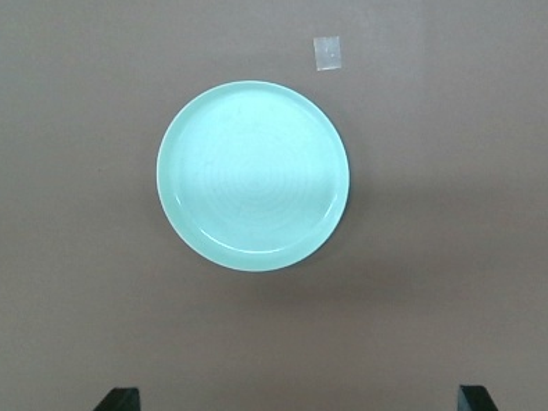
Point to a green plate, then give the depth in cm.
[254, 175], 53.4 centimeters
Say the depth of point [432, 297].
~53.6 centimeters
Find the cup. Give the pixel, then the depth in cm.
not in view
